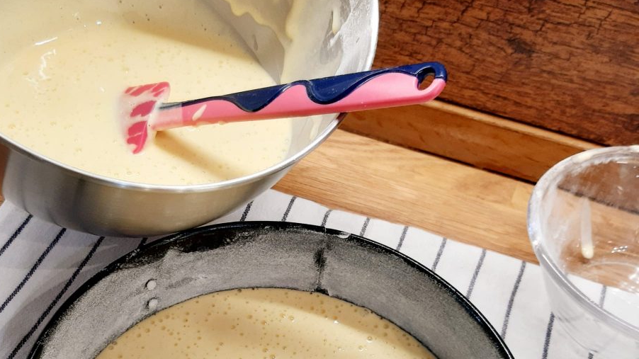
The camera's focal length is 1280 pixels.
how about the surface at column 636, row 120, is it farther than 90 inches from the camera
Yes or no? no
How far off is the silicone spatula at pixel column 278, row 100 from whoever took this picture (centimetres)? approximately 73.0 centimetres
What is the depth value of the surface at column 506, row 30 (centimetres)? approximately 91.2 centimetres
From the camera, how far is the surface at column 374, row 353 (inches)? approximately 31.6 inches
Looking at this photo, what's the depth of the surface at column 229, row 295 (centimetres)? approximately 81.6 centimetres
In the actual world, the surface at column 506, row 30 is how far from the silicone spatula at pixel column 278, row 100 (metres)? approximately 0.258 metres
